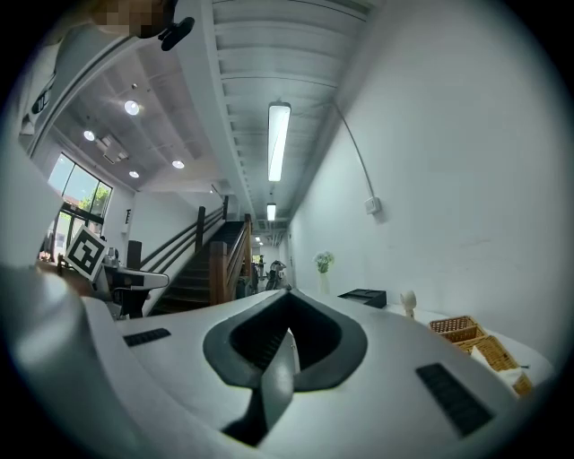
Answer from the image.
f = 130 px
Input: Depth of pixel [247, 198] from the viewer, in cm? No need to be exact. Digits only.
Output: 303
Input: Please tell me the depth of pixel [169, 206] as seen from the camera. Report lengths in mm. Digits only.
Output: 2681
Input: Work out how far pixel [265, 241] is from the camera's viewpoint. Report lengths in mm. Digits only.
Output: 5206
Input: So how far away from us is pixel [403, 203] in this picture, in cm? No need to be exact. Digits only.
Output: 56
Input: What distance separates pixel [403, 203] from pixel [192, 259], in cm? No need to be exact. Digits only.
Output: 394
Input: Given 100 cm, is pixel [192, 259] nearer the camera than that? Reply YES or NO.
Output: NO.
